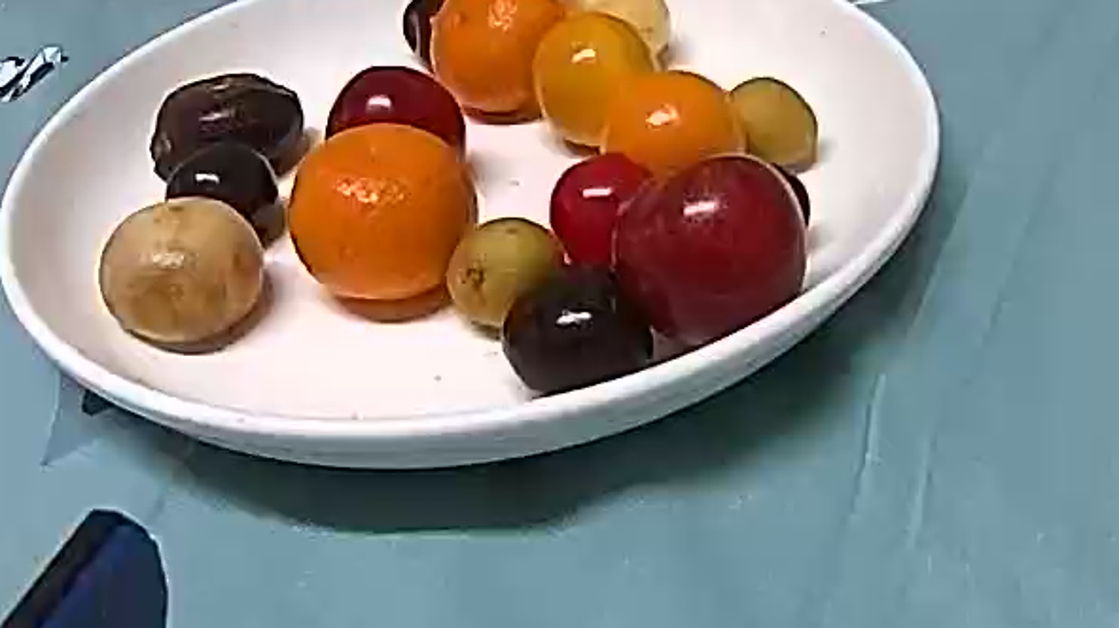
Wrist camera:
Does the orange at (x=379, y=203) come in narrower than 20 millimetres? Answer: Nope
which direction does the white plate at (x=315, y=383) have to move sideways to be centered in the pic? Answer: Right
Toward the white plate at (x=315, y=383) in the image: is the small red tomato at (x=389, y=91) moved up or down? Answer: Down
